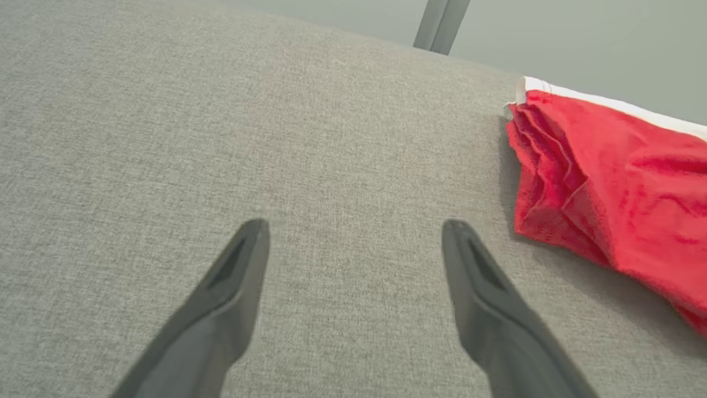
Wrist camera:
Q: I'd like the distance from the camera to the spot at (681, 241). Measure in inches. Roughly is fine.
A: Its depth is about 9 in.
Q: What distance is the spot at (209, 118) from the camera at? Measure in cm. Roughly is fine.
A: 25 cm from the camera.
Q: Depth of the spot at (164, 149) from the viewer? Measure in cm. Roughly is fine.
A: Approximately 22 cm.
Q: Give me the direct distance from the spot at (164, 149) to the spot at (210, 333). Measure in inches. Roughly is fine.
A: 7 in
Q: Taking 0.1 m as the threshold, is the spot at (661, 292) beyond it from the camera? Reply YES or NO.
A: YES
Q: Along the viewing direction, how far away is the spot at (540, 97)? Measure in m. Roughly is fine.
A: Somewhere near 0.29 m.
